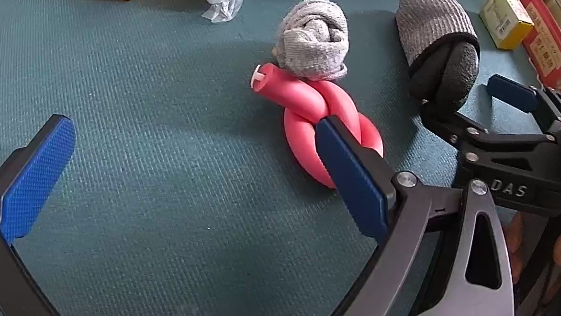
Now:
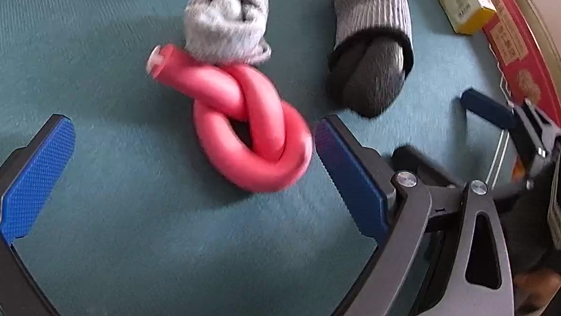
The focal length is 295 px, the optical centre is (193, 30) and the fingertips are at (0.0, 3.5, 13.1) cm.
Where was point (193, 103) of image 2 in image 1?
[283, 114]
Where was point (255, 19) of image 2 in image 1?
[342, 40]
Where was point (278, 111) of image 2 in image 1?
[356, 120]
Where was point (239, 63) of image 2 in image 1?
[323, 79]
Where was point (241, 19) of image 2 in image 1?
[330, 40]
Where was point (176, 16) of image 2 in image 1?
[259, 41]
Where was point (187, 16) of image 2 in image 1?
[286, 38]
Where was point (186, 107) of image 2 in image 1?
[275, 119]
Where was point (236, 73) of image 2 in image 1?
[320, 87]
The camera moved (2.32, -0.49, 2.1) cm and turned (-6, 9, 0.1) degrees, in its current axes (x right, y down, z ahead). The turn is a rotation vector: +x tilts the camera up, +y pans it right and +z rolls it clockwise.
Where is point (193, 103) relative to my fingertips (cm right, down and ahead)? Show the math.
Match in image 1: (283, 114)
Lens distortion: too large to triangulate
Estimated depth: about 14.2 cm
Right of the camera = (x - centre x) * depth / focal length = (193 - 193) * 14.2 / 295 = 0.0 cm
Down from the camera = (y - centre y) * depth / focal length = (103 - 30) * 14.2 / 295 = 3.5 cm
Offset = (right, down, depth) - fingertips = (0.0, 3.5, 14.2) - (0.0, 3.5, 13.1) = (0.0, 0.0, 1.1) cm
If I closed now, would that point be between the fingertips? maybe
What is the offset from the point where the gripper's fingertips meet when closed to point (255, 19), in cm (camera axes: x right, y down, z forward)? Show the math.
Match in image 1: (342, 40)
Lens distortion: too large to triangulate
Estimated depth: about 11.2 cm
Right of the camera = (x - centre x) * depth / focal length = (255 - 193) * 11.2 / 295 = 2.4 cm
Down from the camera = (y - centre y) * depth / focal length = (19 - 30) * 11.2 / 295 = -0.4 cm
Offset = (right, down, depth) - fingertips = (2.4, -0.4, 11.2) - (0.0, 3.5, 13.1) = (2.4, -3.9, -1.9) cm
If I closed now, would that point be between the fingertips? no
